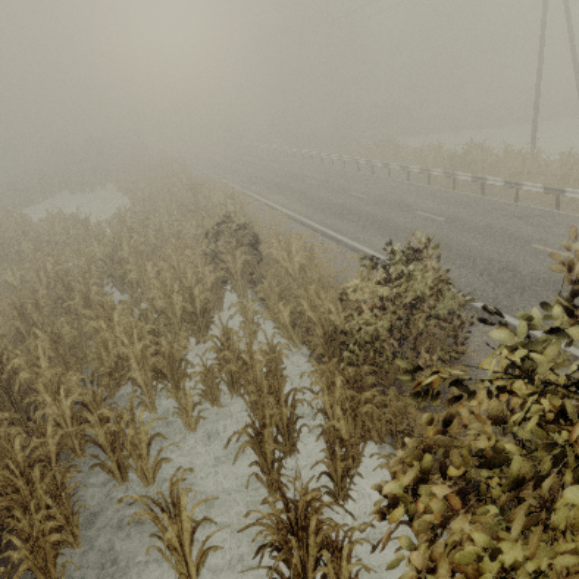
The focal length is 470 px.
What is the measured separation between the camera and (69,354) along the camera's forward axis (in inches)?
413

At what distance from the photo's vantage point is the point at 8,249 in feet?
62.5

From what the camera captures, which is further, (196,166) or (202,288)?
(196,166)

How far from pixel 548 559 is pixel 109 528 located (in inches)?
241

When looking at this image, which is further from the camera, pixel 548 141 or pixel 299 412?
pixel 548 141

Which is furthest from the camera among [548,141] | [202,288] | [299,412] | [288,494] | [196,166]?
[196,166]

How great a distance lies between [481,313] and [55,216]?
67.8 ft

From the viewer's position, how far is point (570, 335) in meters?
3.53

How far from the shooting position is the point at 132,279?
46.8 ft

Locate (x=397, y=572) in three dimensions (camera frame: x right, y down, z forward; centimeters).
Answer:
(134, 349, 559)

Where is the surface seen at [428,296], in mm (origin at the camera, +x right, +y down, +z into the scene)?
(2323, 119, 7685)

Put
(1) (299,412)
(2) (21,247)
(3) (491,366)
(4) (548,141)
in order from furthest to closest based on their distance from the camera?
(4) (548,141) > (2) (21,247) > (1) (299,412) > (3) (491,366)

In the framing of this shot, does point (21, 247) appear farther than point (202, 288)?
Yes

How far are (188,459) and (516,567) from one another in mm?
6173

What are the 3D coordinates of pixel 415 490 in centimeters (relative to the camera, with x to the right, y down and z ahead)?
(114, 182, 412)

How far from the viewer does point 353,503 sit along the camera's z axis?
665cm
